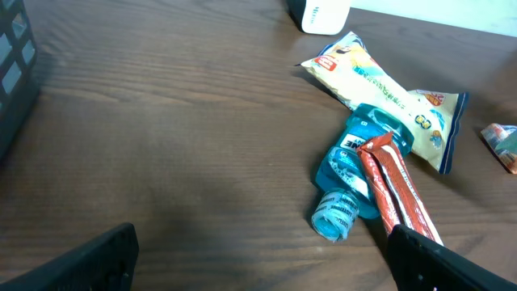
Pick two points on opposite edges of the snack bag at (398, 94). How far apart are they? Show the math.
Real size ≈ 19.3 cm
Endpoints: (329, 45), (456, 135)
Size in pixels = √((456 - 329)² + (135 - 45)²) = 156 px
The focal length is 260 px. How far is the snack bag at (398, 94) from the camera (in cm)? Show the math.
Distance from the camera = focal length × real size / size in pixels = 260 × 19.3 / 156 = 32.2 cm
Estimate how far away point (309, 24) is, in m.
0.45
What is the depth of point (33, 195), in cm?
19.5
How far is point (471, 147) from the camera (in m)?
0.37
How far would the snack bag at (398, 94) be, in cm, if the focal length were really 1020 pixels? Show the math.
Distance from the camera = focal length × real size / size in pixels = 1020 × 19.3 / 156 = 126.2 cm
